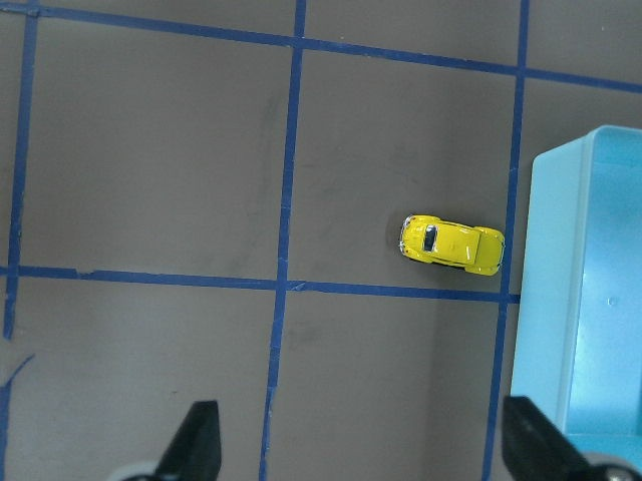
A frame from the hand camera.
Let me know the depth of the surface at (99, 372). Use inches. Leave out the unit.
17.5
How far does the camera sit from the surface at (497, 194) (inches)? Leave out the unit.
19.5
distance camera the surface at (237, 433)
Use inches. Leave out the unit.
18.3
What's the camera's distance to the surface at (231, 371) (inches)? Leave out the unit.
18.2
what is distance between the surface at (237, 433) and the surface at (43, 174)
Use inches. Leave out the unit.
12.1
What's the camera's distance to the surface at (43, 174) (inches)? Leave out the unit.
16.8
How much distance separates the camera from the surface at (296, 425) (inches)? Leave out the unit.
18.7
